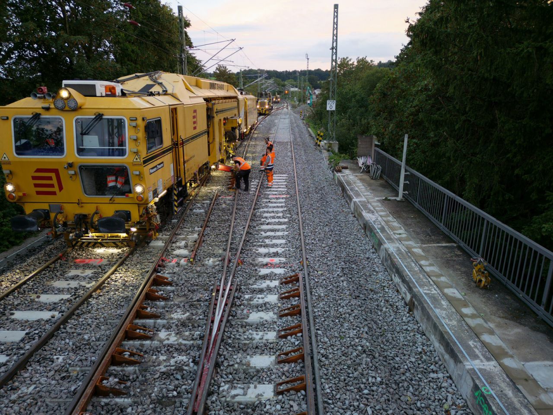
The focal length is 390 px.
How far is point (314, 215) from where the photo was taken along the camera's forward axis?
11.8 m

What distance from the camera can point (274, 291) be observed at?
739 centimetres

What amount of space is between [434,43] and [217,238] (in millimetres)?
6593

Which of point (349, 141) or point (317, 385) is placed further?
point (349, 141)

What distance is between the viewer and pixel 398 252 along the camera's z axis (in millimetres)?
8281

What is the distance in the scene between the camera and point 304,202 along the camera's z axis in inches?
513

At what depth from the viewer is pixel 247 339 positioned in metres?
5.95

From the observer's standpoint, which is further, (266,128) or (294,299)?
(266,128)

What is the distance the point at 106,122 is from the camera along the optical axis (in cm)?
773

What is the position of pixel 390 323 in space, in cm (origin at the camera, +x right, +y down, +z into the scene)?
(190, 192, 651)

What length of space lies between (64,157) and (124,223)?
1744mm

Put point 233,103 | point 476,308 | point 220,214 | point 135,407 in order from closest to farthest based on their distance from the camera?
point 135,407 < point 476,308 < point 220,214 < point 233,103

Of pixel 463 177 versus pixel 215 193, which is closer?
pixel 463 177

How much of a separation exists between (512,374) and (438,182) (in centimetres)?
775

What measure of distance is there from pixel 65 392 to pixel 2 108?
5.76 metres

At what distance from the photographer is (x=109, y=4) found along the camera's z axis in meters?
17.1

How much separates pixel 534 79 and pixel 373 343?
5.10m

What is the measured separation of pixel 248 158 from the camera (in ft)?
68.9

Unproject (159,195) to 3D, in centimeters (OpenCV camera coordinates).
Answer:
(-270, -28, 902)

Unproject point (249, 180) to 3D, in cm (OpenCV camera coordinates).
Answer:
(-110, -108, 1594)

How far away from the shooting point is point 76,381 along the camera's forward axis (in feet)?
16.5

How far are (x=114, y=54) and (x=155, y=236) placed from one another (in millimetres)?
13369

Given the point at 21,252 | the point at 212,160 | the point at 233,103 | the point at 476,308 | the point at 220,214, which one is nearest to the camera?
the point at 476,308
